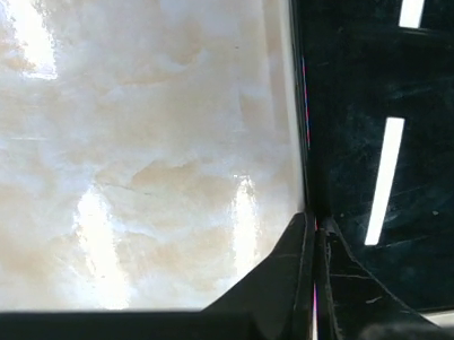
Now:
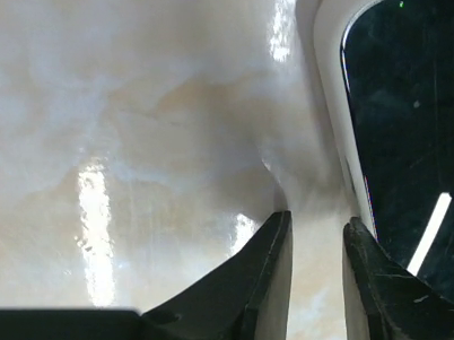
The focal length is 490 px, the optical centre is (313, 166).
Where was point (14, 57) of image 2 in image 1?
[29, 151]
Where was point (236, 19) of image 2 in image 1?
[178, 123]
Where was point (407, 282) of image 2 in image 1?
on the gripper
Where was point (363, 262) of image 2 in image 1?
on the gripper
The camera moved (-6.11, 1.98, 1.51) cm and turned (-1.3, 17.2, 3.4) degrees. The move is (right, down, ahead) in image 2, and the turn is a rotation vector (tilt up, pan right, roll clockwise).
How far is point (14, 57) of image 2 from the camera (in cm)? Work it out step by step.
In image 1: (29, 151)
Lens distortion: small
Corrected for the turn = (29, 151) rotated by (1.3, -17.2, -3.4) degrees = (-219, 161)
Parallax in x = -219 − 14 = -233 px
Pixels from centre = -219 − 313 = -532 px
Depth = (focal length × move right − pixels from centre × move ahead) ÷ parallax = (490 × (-6.11) − (-532) × 1.51) ÷ (-233) = (-2993.9 − (-803.32)) ÷ (-233) = -2190.58 ÷ (-233) = 9.4 cm
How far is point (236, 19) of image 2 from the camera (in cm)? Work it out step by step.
In image 1: (178, 123)
Lens distortion: small
Corrected for the turn = (178, 123) rotated by (1.3, -17.2, -3.4) degrees = (-4, 119)
Parallax in x = -4 − 236 = -240 px
Pixels from centre = -4 − 313 = -317 px
Depth = (focal length × move right − pixels from centre × move ahead) ÷ parallax = (490 × (-6.11) − (-317) × 1.51) ÷ (-240) = (-2993.9 − (-478.67)) ÷ (-240) = -2515.23 ÷ (-240) = 10.5 cm
